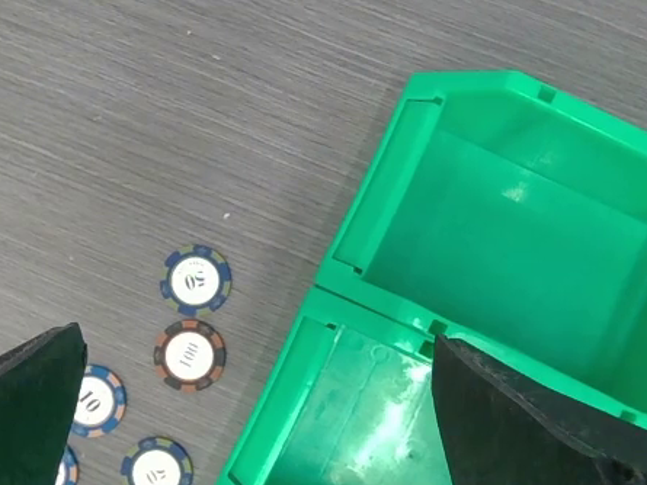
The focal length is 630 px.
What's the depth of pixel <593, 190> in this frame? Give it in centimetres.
34.7
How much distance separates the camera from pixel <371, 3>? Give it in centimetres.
36.8
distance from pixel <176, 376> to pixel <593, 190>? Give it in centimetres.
24.6
